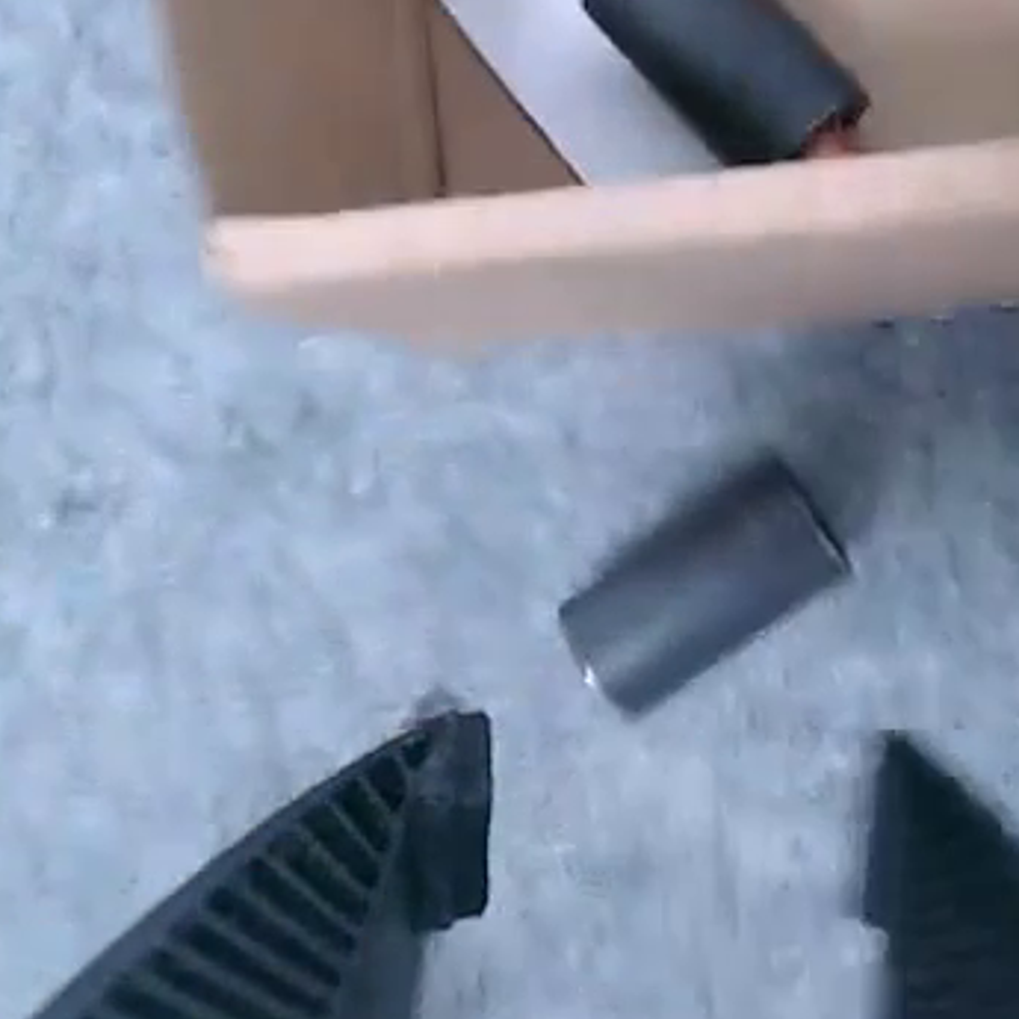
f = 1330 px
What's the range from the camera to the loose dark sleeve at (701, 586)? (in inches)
I'd estimate 6.3 inches.

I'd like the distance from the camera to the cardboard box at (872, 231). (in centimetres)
Looks like 10.9 centimetres.

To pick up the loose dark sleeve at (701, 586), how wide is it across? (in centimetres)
Best guess: 1.8 centimetres.

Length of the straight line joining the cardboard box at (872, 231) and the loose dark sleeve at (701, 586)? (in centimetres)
Roughly 6.1 centimetres in a straight line.

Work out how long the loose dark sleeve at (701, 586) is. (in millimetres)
Best guess, 35 millimetres.

